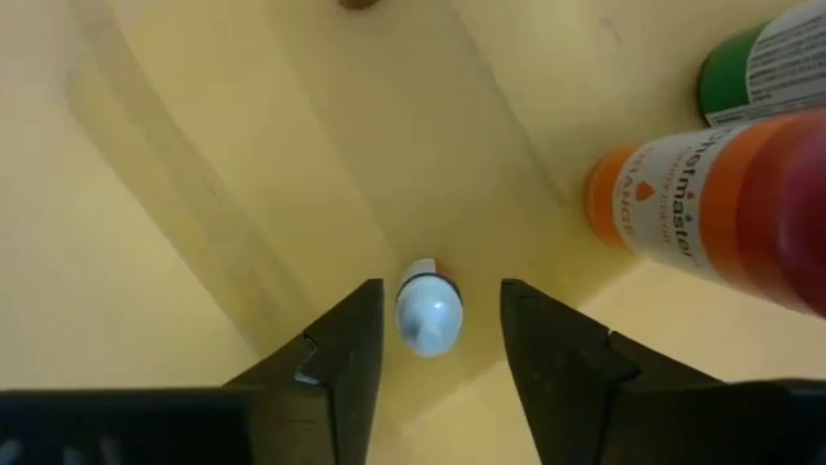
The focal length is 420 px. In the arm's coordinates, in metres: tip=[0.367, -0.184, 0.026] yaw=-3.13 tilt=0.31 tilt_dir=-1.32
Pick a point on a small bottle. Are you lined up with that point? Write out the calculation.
Small bottle: at (429, 306)
Going straight down, the gripper lands at: (450, 300)
Gap right in the image: about -0.005 m
Gap up in the image: about 0.001 m
Image right, in the arm's axes = (cos(yaw), sin(yaw)) = (cos(-3.13), sin(-3.13)) = (-1.000, -0.012)
Image up, in the arm's axes = (-sin(yaw), cos(yaw)) = (0.012, -1.000)
Move = gap right * image right + gap up * image up = -0.005 * (-1.000, -0.012) + 0.001 * (0.012, -1.000) = (0.005, -0.001) m
New position = tip + move = (0.367, -0.184) + (0.005, -0.001) = (0.372, -0.185) m
Distance to move = sqrt(0.005^2 + (-0.001)^2) = 0.005 m
Lined up (within 0.02 m)? 0.005 < 0.02, so yes
